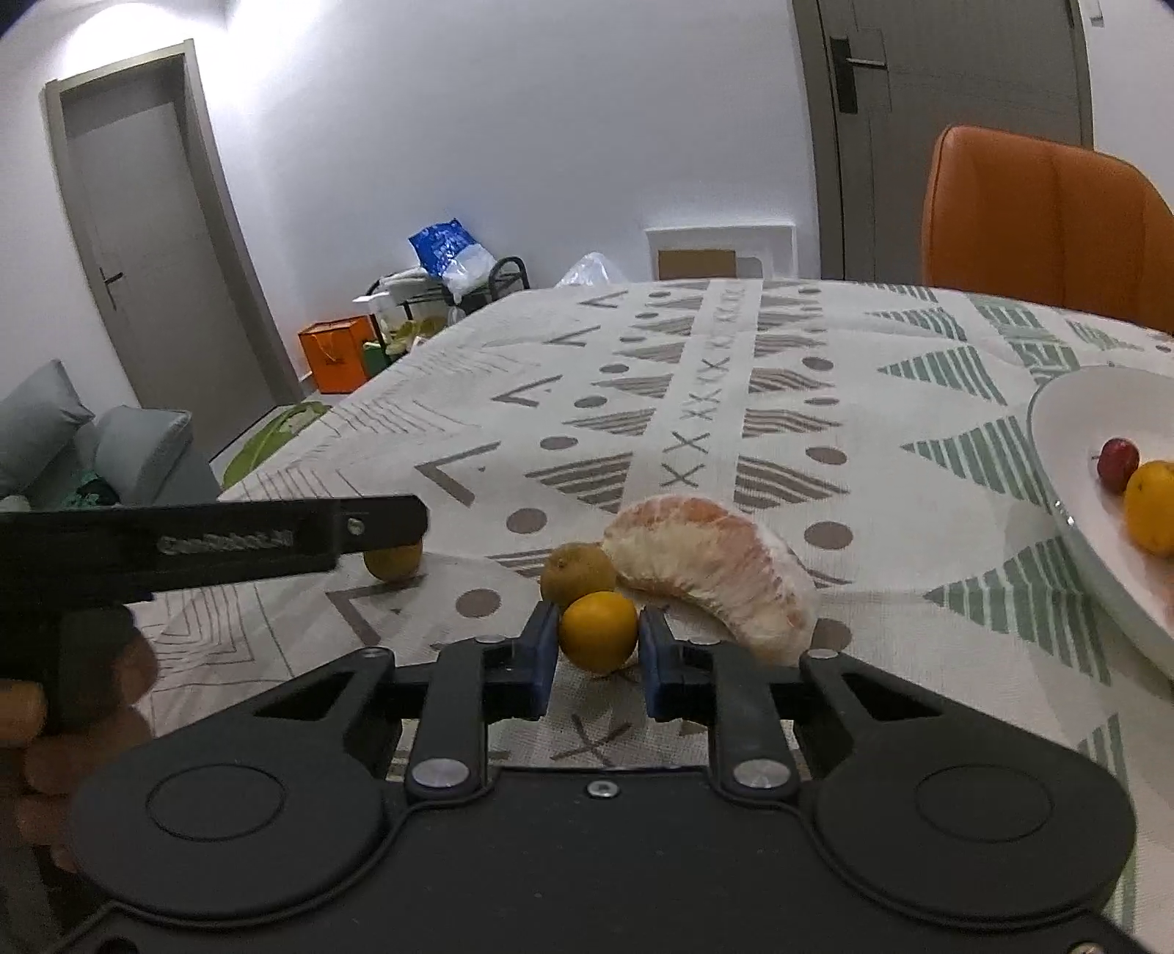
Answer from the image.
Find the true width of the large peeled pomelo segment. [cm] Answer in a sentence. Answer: Side to side, the width of the large peeled pomelo segment is about 3.7 cm.
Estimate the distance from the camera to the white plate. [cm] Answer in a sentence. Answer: The distance from the camera to the white plate is 16.0 cm.
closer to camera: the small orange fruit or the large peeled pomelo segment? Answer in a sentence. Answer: Of the small orange fruit and the large peeled pomelo segment, the lower depth value goes to the small orange fruit.
